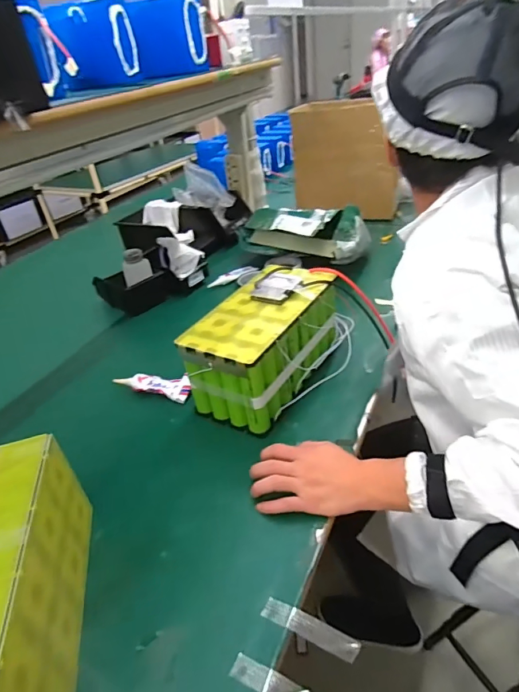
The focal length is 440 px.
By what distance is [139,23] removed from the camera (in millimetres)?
844

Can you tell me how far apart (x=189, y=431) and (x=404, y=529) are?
38.9 centimetres

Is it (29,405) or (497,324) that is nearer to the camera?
(497,324)

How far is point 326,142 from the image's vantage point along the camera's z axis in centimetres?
124.2

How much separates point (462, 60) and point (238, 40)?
0.765 metres

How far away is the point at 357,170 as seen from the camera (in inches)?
49.92

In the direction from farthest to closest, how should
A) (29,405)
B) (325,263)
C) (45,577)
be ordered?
(325,263), (29,405), (45,577)

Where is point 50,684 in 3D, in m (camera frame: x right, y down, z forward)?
(-0.178, 0.288, 0.372)

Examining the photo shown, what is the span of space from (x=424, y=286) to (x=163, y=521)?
1.491ft

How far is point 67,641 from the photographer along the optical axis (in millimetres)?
425

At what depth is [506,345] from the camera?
43.9cm

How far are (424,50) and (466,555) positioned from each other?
672 mm

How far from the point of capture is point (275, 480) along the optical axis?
545 millimetres

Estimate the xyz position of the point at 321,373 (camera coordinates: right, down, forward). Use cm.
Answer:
(10.9, 4.9, 76.9)

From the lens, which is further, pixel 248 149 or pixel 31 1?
pixel 248 149

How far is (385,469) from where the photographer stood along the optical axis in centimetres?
53.2

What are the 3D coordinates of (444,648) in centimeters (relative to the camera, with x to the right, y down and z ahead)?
(42.7, 69.8, 100.9)

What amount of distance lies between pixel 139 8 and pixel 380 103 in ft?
1.849

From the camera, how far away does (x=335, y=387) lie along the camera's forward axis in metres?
0.718

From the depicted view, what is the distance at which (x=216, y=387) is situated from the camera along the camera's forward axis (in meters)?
0.647

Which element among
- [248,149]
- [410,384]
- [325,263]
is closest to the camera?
[410,384]

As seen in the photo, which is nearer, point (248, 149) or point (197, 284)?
point (197, 284)

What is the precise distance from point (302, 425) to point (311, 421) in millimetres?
16
